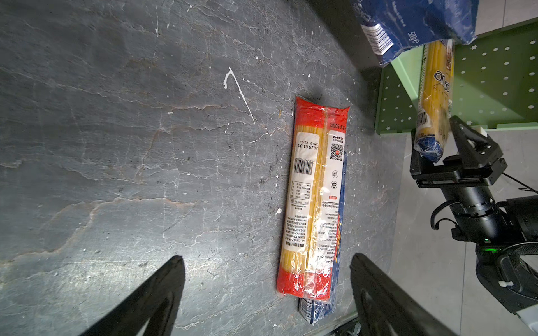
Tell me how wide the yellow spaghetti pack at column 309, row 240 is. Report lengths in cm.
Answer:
My estimate is 8.0cm.
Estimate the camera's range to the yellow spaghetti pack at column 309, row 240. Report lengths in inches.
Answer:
Maybe 10.9in.
